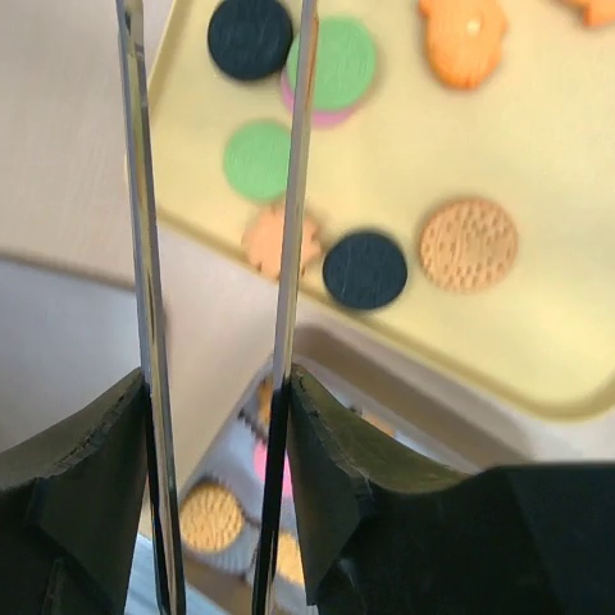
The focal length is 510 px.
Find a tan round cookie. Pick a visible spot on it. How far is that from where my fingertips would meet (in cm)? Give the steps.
Where the fingertips would meet: pixel (218, 377), depth ≈ 14.9 cm
Tan round cookie: pixel (469, 240), depth ≈ 26.1 cm
Ahead = object depth - fingertip depth = 26.1 - 14.9 = 11.2 cm
Right of the fingertips ≈ 12.6 cm
Down from the fingertips ≈ -5.6 cm
Straight-line distance = √(ahead² + right² + down²) = √(11.2² + 12.6² + (-5.6)²) = 17.8 cm
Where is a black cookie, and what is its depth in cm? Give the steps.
Position in the image: (364, 268)
Edges: (336, 300), (394, 242)
Span in the image = √((394 - 336)² + (300 - 242)²) = 82 px
Real span ≈ 4.5 cm
Distance from the camera = focal length × real span / span in the image = 510 × 4.5 / 82 = 28.0 cm
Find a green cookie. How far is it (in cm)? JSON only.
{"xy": [346, 51], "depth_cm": 25.2}
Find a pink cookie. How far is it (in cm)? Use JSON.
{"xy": [320, 118], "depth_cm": 27.4}
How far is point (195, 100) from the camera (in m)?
0.30
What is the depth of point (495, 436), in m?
0.29
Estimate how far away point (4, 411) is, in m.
0.42
